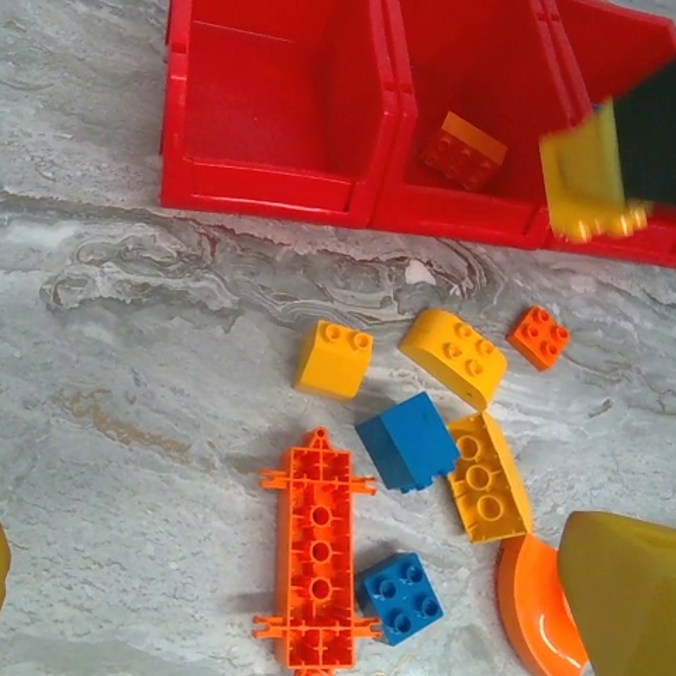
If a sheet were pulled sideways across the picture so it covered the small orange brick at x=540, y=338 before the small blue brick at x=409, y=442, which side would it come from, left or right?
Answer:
right
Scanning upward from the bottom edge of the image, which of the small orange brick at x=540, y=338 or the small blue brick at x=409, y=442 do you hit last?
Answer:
the small orange brick
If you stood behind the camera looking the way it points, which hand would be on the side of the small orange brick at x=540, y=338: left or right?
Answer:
right
